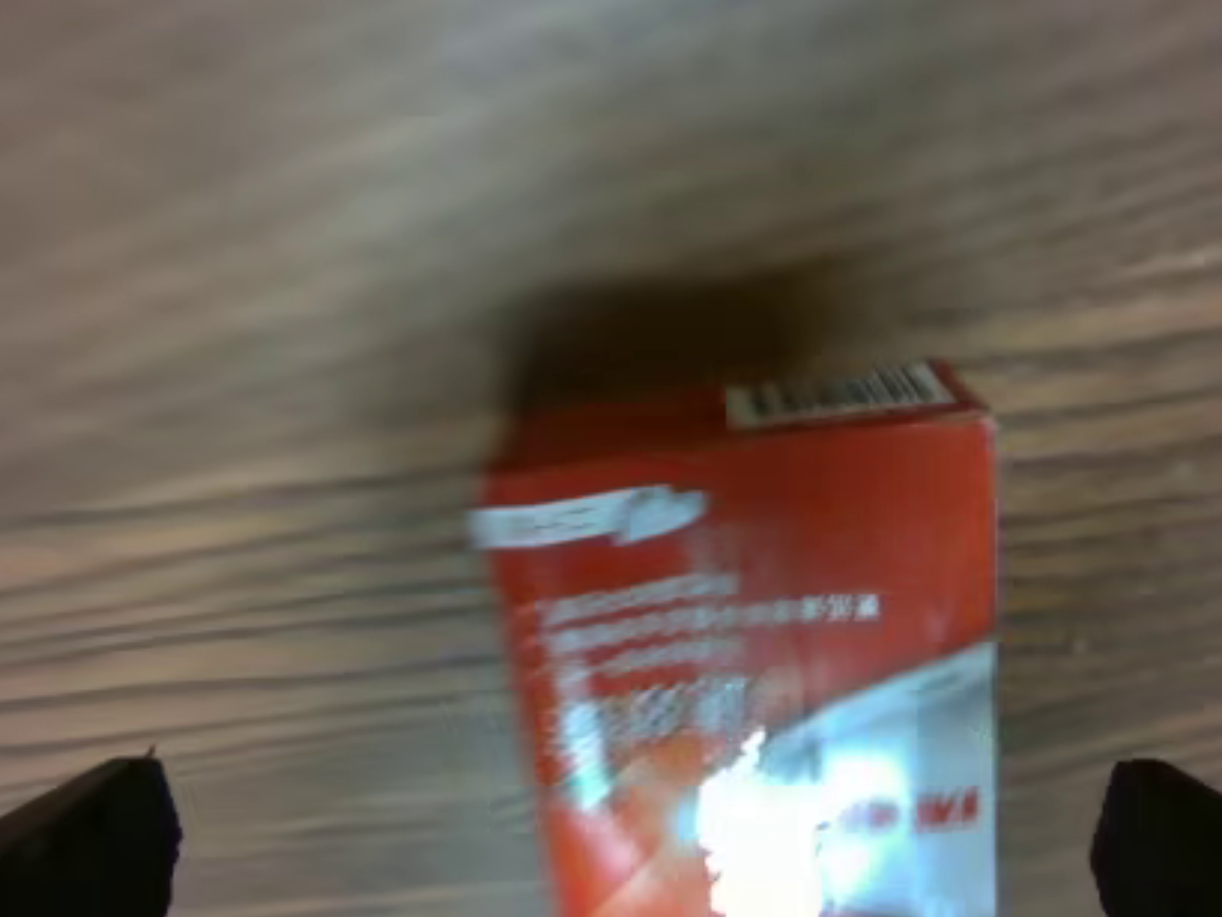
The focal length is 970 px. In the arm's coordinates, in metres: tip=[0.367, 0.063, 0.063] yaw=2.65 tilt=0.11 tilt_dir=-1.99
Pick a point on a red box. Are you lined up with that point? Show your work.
Red box: pixel (733, 533)
Where the gripper would land: (625, 620)
Offset right in the image ≈ 0.014 m
Offset up in the image ≈ 0.013 m
Image right, in the arm's axes = (cos(yaw), sin(yaw)) = (cos(2.65), sin(2.65)) = (-0.882, 0.472)
Image up, in the arm's axes = (-sin(yaw), cos(yaw)) = (-0.472, -0.882)
Move = offset right × image right + offset up × image up = 0.014 × (-0.882, 0.472) + 0.013 × (-0.472, -0.882) = (-0.018, -0.005) m
Target = tip + move = (0.367, 0.063) + (-0.018, -0.005) = (0.349, 0.058) m
Length of the move = √((-0.018)² + (-0.005)²) = 0.019 m
Lined up (within 0.02 m)? 0.019 < 0.02, so yes
